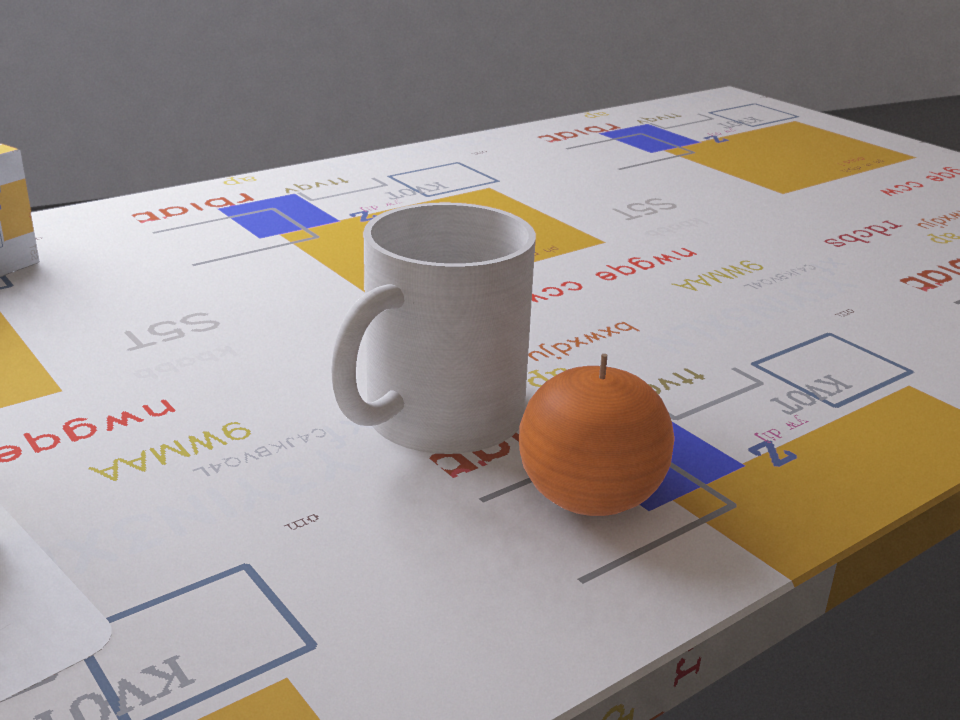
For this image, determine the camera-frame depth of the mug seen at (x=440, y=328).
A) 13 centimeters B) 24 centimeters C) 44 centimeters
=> C
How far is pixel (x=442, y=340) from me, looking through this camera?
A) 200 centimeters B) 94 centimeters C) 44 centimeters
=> C
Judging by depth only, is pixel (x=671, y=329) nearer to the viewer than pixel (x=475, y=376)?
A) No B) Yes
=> A
